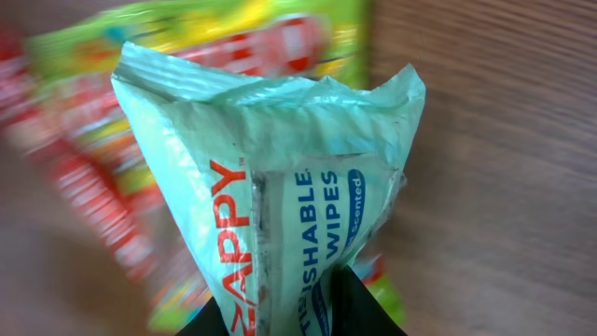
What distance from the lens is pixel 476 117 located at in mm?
141

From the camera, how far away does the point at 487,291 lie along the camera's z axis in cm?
17.6

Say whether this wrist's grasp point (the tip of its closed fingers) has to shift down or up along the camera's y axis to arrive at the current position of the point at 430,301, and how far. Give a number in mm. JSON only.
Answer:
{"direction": "down", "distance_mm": 48}

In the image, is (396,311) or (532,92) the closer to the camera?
(532,92)

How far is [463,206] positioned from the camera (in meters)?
0.16

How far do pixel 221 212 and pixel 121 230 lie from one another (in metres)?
0.15

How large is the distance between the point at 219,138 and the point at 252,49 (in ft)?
0.30

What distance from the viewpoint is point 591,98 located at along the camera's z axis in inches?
5.19

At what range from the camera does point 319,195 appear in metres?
0.06

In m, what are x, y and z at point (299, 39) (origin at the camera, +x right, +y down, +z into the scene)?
(0.002, -0.058, 0.137)

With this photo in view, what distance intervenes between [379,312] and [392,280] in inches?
5.13

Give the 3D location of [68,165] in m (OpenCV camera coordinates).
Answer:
(-0.126, -0.001, 0.166)

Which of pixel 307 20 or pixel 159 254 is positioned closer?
pixel 307 20

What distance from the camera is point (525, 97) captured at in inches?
5.32

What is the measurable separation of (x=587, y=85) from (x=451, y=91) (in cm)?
5.6

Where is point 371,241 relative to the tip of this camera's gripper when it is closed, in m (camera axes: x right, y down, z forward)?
(0.044, 0.008, 0.079)

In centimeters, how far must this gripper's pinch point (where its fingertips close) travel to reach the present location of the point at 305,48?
9.9

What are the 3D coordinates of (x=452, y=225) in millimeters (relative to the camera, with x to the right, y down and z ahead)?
(85, 32, 163)

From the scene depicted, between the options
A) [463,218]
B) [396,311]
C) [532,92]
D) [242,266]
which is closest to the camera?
[242,266]

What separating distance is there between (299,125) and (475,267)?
0.15m

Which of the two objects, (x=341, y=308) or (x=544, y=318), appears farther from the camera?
(x=544, y=318)

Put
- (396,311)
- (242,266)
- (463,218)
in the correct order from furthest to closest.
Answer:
(396,311) > (463,218) > (242,266)

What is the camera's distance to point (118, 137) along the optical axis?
16.7 centimetres

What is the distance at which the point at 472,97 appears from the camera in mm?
138

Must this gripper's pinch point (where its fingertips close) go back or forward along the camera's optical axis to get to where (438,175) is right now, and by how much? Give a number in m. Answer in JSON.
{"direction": "forward", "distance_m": 0.059}

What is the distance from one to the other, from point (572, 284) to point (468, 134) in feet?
0.36

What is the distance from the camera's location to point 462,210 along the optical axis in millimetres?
159
